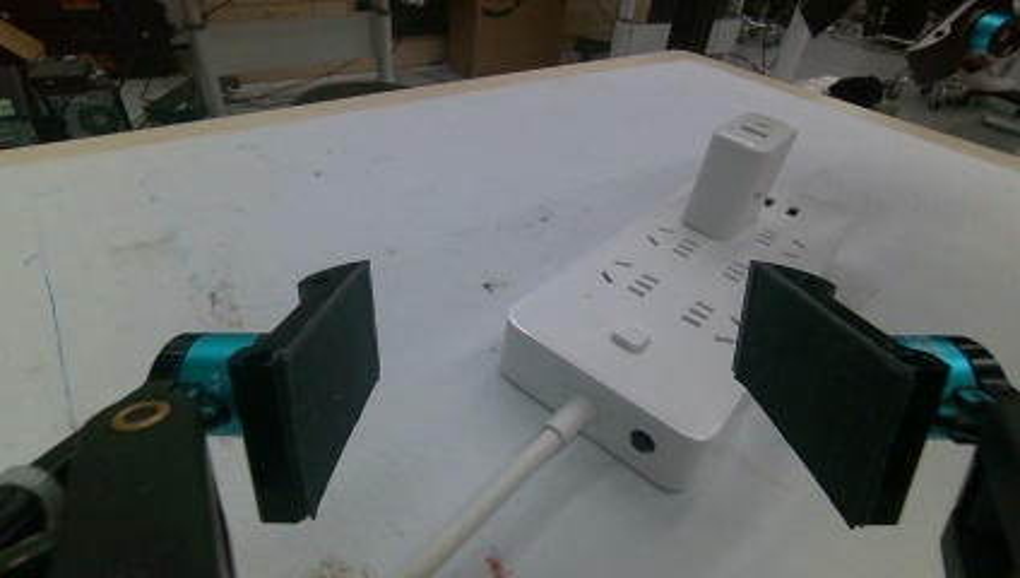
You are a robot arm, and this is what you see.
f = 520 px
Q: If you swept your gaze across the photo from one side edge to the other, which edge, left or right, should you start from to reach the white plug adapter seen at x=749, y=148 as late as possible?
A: Left
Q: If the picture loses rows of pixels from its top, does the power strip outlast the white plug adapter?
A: Yes
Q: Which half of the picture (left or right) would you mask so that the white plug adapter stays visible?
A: Left
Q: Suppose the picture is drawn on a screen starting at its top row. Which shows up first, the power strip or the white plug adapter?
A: The white plug adapter
